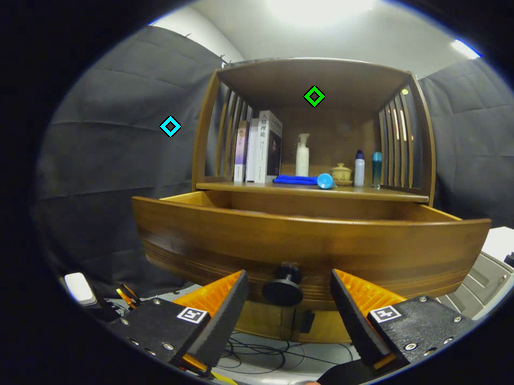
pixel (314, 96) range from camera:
52 cm
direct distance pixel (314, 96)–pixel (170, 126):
87 cm
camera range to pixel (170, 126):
94 cm
